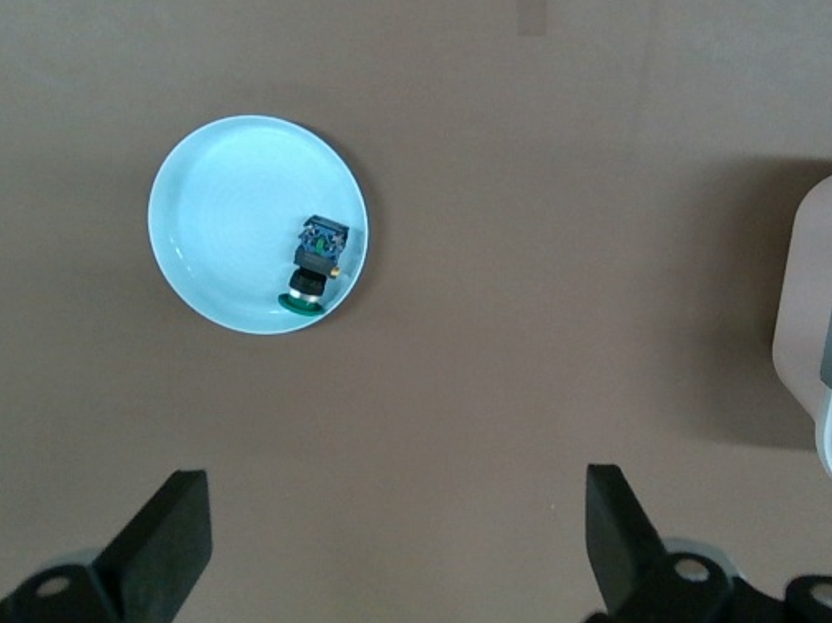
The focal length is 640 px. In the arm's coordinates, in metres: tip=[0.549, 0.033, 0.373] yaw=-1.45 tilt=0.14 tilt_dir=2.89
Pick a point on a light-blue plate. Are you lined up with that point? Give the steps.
Light-blue plate: at (236, 188)
Where the gripper would land: (453, 209)
Error right in the image: about -0.183 m
Error up in the image: about 0.020 m
Image right, in the arm's axes = (cos(yaw), sin(yaw)) = (cos(-1.45), sin(-1.45)) = (0.121, -0.993)
Image up, in the arm's axes = (-sin(yaw), cos(yaw)) = (0.993, 0.121)
Move = error right * image right + error up * image up = -0.183 * (0.121, -0.993) + 0.020 * (0.993, 0.121) = (-0.002, 0.184) m
New position = tip + move = (0.549, 0.033) + (-0.002, 0.184) = (0.547, 0.217) m
Distance to move = sqrt((-0.002)^2 + 0.184^2) = 0.184 m
Lined up (within 0.02 m)? 0.184 >= 0.02, so no
